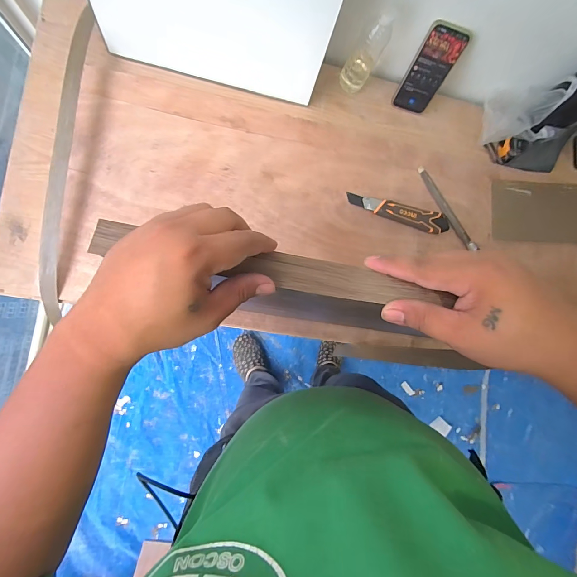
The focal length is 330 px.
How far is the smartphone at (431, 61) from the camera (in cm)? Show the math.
Edges: (455, 24), (408, 111)
Actual size across the view ≈ 20.3 cm
Size in the image = √((455 - 408)² + (111 - 24)²) = 99 px
Distance from the camera = focal length · actual size / size in the image = 330 · 20.3 / 99 = 67.7 cm
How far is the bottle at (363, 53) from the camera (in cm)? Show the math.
Edges: (391, 13), (344, 90)
Actual size across the view ≈ 17.7 cm
Size in the image = √((391 - 344)² + (90 - 13)²) = 90 px
Distance from the camera = focal length · actual size / size in the image = 330 · 17.7 / 90 = 64.9 cm
